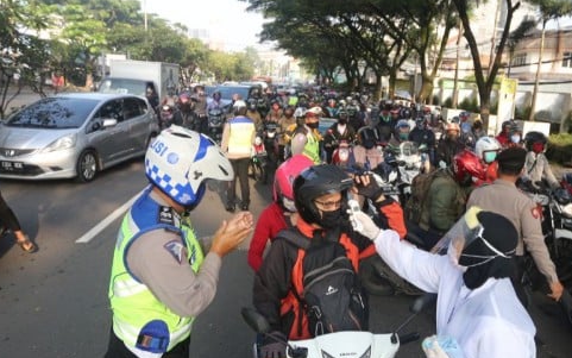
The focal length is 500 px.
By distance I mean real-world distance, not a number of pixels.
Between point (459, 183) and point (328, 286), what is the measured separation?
9.84 ft

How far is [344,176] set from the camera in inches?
92.9

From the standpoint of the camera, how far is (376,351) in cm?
200

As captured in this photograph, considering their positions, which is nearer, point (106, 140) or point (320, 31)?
point (106, 140)

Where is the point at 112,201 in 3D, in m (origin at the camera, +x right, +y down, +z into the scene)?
(-2.74, 0.37, 8.37)

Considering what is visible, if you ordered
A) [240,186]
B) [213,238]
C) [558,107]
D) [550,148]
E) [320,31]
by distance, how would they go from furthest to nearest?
[320,31], [558,107], [550,148], [240,186], [213,238]

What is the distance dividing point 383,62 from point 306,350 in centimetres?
3792

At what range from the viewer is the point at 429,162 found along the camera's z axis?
25.3 ft

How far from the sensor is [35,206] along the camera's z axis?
25.9 ft

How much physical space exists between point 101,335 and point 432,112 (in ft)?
49.5

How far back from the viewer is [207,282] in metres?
2.05

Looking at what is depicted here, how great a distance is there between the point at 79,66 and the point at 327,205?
82.5ft

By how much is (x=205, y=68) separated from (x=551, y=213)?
233 ft

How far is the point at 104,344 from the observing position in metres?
3.97

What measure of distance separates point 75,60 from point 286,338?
90.7 ft

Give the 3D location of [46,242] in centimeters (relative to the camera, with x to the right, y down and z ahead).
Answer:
(-284, 77, 637)

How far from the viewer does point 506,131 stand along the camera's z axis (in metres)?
7.74

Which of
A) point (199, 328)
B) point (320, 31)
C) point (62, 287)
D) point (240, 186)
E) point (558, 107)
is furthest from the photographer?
point (320, 31)

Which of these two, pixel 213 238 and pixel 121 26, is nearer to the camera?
pixel 213 238

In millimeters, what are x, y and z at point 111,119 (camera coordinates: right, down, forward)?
(-3168, -1086, 9666)

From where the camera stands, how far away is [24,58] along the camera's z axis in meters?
12.8

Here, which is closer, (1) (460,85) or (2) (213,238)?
(2) (213,238)

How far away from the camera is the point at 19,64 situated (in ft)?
42.8
